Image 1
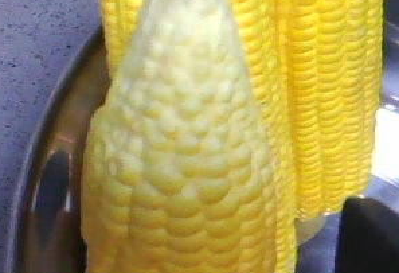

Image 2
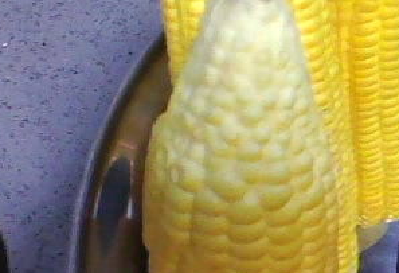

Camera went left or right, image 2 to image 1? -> right
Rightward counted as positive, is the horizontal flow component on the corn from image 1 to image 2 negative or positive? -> positive
